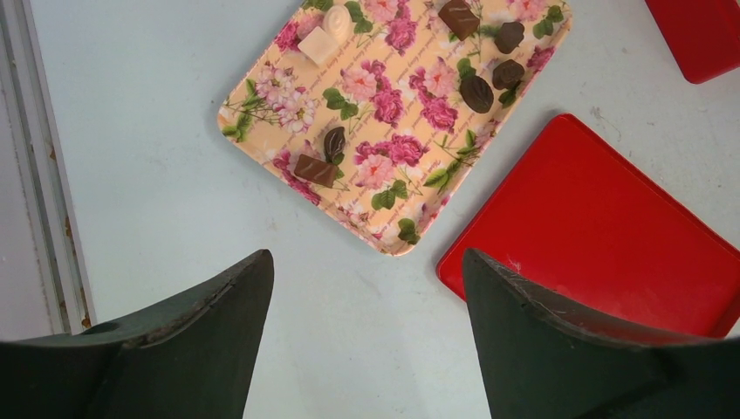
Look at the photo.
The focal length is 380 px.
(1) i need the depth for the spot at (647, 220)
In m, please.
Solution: The depth is 0.355 m.
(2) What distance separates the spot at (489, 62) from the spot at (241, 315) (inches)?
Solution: Roughly 13.3 in.
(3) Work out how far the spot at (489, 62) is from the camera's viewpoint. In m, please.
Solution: I'd estimate 0.359 m.
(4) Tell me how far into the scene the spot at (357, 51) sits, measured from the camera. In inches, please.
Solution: Roughly 13.9 in from the viewpoint.
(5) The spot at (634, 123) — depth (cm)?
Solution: Roughly 36.5 cm.
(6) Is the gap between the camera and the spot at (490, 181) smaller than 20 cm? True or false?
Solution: False
